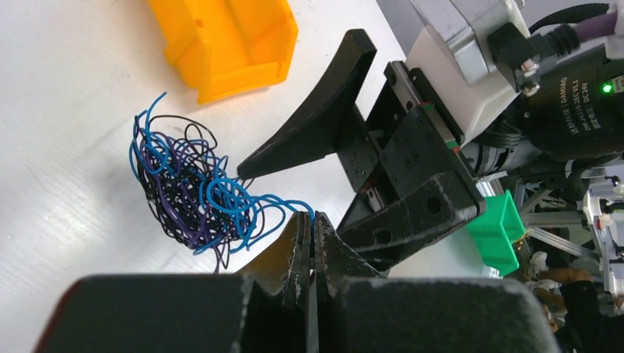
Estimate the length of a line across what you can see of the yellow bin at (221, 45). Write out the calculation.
Physical size ~ 13.1 cm
Edge pixels: (164, 52), (293, 52)
Size in the image = 293 - 164 = 129 px
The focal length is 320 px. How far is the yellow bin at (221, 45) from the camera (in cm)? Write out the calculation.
Distance = focal length * physical size / size in the image = 320 * 13.1 / 129 = 32.5 cm
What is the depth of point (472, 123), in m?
0.145
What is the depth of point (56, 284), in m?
0.238
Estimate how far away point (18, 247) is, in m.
0.226
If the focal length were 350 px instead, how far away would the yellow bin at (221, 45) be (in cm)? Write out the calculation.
Distance = focal length * physical size / size in the image = 350 * 13.1 / 129 = 35.5 cm
